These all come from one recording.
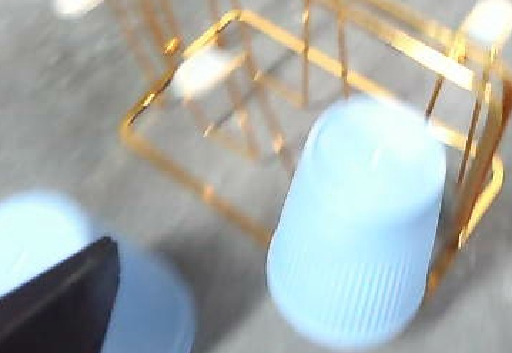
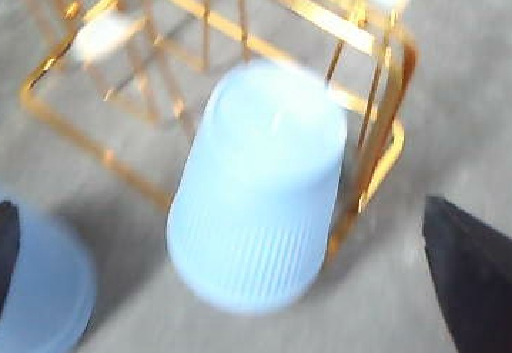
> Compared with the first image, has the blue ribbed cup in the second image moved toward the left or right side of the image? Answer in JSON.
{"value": "left"}
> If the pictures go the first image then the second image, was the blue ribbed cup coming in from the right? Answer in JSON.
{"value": "yes"}
